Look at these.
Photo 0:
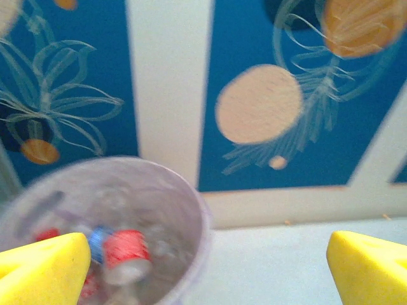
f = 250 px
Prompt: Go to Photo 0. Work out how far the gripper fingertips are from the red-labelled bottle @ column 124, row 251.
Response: 0.276 m.

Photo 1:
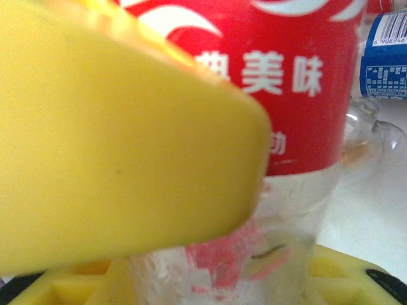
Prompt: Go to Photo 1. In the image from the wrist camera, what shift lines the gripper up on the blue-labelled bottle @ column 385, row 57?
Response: Right: 0.109 m, up: 0.056 m.

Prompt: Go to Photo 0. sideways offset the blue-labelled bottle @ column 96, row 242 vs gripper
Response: Left: 0.160 m.

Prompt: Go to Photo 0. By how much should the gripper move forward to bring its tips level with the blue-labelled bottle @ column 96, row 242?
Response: 0.201 m.

